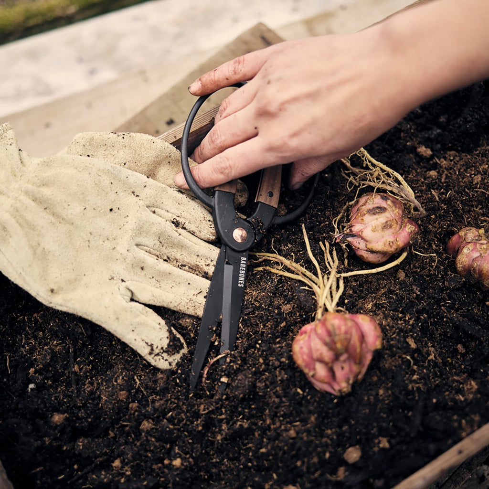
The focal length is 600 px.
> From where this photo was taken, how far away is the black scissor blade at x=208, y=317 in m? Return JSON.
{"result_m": 0.372}
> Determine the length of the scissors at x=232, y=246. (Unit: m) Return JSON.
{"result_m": 0.196}
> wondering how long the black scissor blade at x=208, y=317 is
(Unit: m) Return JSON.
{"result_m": 0.090}
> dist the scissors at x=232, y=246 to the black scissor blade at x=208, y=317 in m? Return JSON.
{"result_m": 0.046}
